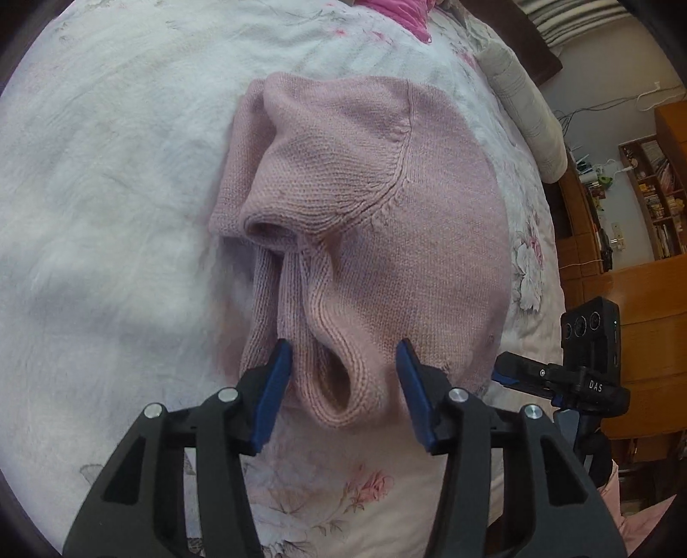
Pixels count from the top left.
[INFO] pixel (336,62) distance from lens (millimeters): 227
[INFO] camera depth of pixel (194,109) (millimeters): 142
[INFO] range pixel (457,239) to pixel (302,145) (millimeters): 102
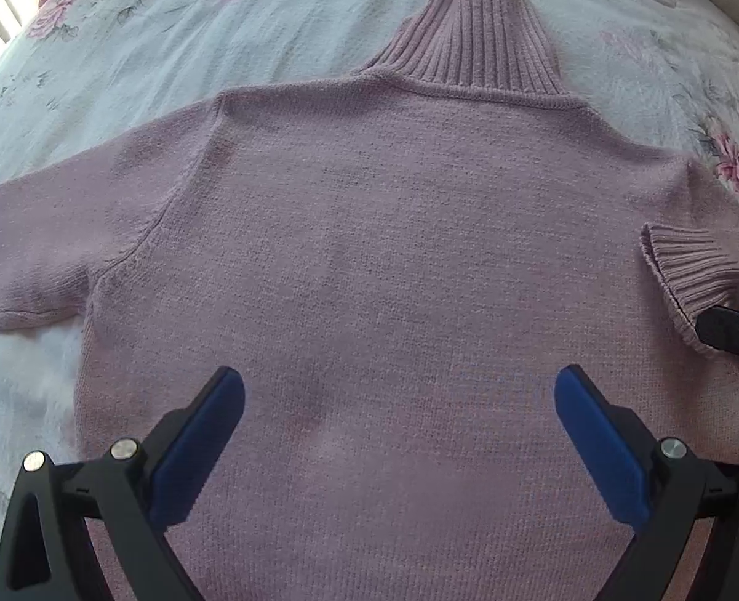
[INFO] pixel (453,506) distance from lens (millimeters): 164
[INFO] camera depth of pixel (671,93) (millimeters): 228
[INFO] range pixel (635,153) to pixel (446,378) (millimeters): 212
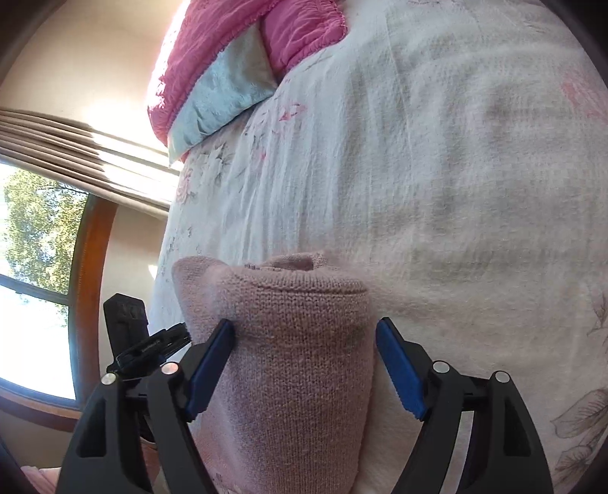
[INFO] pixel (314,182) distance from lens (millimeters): 229
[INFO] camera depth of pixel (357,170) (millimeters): 193
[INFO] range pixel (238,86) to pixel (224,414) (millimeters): 505
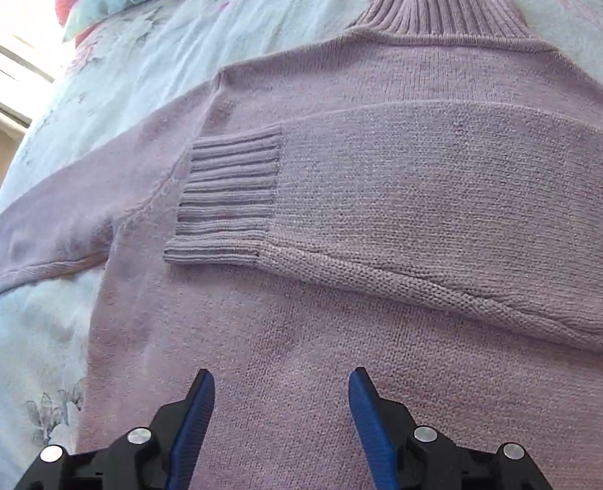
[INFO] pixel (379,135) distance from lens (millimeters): 163
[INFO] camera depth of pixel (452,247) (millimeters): 132
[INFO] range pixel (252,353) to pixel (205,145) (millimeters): 139
